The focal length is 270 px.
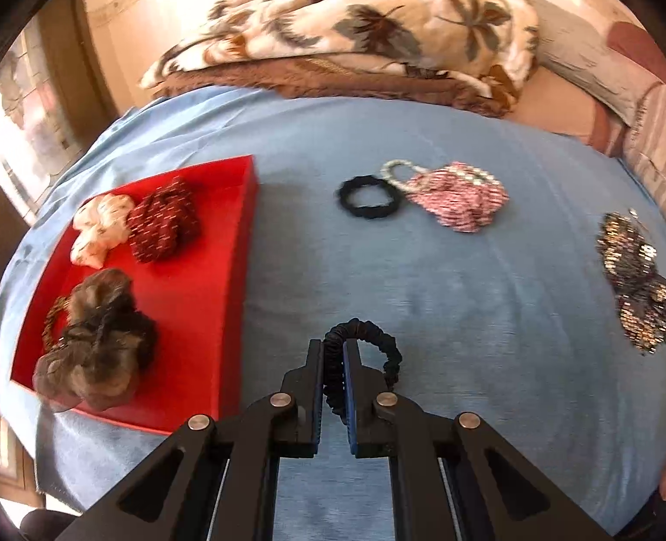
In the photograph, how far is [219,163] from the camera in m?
0.22

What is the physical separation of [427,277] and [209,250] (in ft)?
0.55

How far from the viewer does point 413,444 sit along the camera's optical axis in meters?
0.06

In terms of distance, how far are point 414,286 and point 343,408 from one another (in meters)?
0.10

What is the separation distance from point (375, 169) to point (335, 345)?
199 mm

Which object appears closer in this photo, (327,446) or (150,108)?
(327,446)

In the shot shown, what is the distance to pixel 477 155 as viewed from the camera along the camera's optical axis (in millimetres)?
279

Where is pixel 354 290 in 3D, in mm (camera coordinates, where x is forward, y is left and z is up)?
(177, -15, -14)

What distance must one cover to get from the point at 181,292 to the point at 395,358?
15.4 cm

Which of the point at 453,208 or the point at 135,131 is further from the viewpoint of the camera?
the point at 135,131

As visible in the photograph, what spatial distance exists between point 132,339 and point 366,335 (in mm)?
130

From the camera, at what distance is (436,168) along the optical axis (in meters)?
0.26

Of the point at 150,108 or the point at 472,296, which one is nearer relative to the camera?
the point at 472,296

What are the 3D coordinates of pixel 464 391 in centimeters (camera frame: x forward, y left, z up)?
(13.0, -7.7, -7.0)

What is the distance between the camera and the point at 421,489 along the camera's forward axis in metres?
0.04

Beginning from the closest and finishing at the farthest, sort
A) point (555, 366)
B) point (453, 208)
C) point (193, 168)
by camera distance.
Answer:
point (555, 366)
point (453, 208)
point (193, 168)

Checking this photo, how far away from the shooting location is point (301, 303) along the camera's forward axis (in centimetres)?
17.2

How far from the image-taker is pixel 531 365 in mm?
135

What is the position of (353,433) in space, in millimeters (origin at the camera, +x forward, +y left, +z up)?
(67, -6, -47)

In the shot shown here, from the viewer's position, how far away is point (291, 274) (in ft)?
0.61

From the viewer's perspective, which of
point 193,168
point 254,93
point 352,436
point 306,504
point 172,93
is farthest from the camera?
point 172,93

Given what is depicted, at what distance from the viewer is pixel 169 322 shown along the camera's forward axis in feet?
0.52

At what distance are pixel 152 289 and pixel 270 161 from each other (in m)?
0.18
